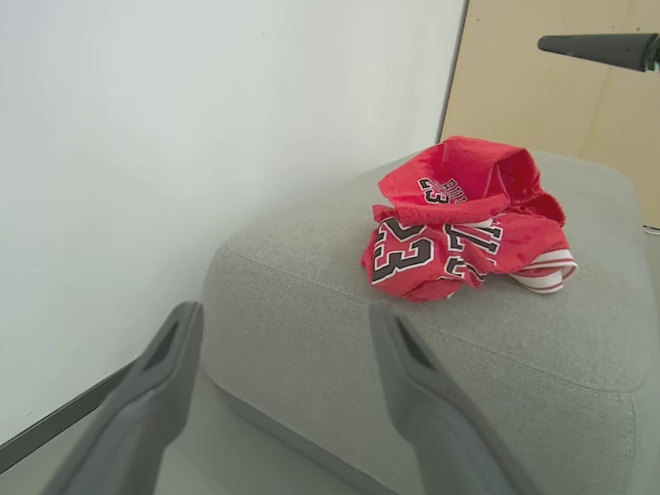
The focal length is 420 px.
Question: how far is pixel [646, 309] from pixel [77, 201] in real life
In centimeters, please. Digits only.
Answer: 73.5

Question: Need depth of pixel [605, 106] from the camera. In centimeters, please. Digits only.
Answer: 158.8

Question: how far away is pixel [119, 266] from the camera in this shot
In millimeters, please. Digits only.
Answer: 659

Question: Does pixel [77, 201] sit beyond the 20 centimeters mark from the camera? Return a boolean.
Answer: true

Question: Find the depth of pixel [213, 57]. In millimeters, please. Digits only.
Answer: 697

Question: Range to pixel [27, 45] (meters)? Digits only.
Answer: 0.454

